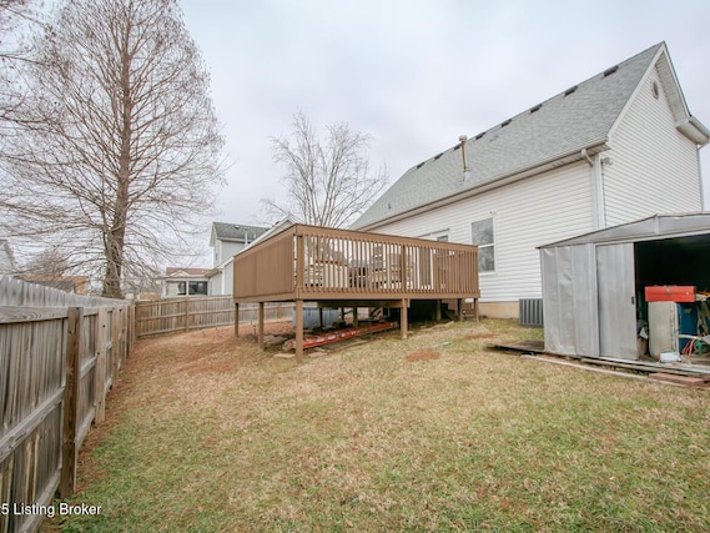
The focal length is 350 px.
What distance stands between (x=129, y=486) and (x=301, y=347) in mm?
3668

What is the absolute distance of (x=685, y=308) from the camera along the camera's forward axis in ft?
20.5

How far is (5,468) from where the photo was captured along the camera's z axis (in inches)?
76.7

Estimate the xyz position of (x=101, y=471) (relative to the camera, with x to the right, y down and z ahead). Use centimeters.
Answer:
(-241, 195, 335)

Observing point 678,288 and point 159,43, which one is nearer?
point 678,288

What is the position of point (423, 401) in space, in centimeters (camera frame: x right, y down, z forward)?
(85, 167, 427)

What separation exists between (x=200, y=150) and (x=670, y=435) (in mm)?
12803

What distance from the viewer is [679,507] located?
2246 mm

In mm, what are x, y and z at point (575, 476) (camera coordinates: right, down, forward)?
(1707, 1618, 2638)

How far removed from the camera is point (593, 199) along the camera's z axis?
25.2ft

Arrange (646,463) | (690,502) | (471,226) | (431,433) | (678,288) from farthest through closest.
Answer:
1. (471,226)
2. (678,288)
3. (431,433)
4. (646,463)
5. (690,502)

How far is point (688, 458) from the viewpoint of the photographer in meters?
2.75

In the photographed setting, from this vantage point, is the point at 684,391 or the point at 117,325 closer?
the point at 684,391

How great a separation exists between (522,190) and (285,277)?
668 centimetres

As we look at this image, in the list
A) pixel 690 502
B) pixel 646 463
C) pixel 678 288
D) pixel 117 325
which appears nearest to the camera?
pixel 690 502

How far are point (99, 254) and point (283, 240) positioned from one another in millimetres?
7114

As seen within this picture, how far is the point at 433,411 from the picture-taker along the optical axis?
397 cm

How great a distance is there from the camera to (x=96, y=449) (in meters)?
3.80

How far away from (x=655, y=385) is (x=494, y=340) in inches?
113

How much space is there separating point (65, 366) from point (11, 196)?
419 centimetres

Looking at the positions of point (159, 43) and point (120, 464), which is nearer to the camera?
point (120, 464)

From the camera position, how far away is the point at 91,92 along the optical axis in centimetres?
1031

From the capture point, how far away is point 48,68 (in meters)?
5.15
